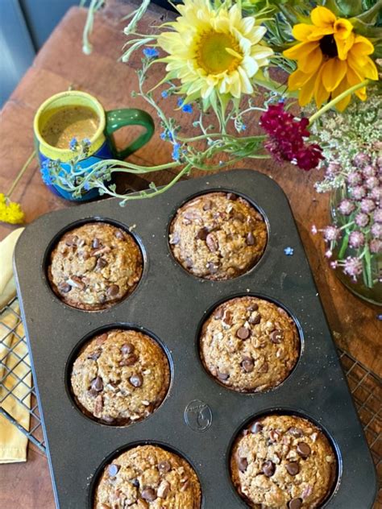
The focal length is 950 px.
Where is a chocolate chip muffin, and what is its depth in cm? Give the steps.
Pixel: (148, 482)
Edge pixels: (99, 482), (198, 481)
Size in the image = √((198 − 99)² + (482 − 481)²) = 99 px
Actual size ≈ 7.3 cm
Distance = focal length × actual size / size in the image = 950 × 7.3 / 99 = 70.1 cm
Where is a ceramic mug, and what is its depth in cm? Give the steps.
Pixel: (96, 140)
Edge pixels: (35, 143), (152, 124)
Size in the image = √((152 − 35)² + (143 − 124)²) = 119 px
Actual size ≈ 9.8 cm
Distance = focal length × actual size / size in the image = 950 × 9.8 / 119 = 78.2 cm
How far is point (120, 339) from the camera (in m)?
0.739
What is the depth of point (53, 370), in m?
0.731
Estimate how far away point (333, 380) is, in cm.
72.3
